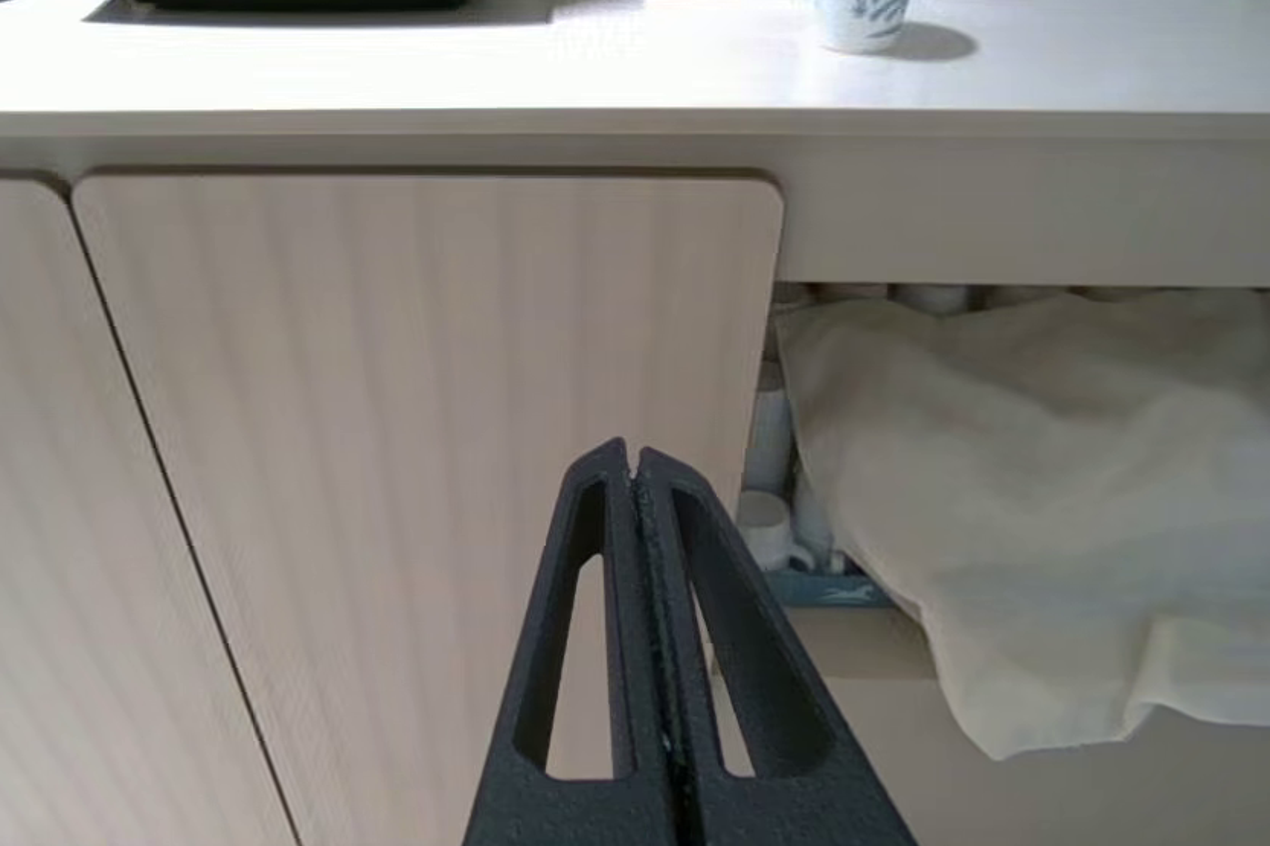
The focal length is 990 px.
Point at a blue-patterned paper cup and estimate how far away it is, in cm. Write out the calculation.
Position in the image: (860, 23)
Edges: (814, 6), (906, 6)
Apparent size = 906 - 814 = 92 px
Actual size: about 5.1 cm
Distance = focal length * actual size / apparent size = 990 * 5.1 / 92 = 54.9 cm
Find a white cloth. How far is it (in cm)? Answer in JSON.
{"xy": [1173, 488], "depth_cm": 82.4}
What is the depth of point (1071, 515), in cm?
84.2
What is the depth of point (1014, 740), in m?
0.883
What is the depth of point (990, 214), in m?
0.566
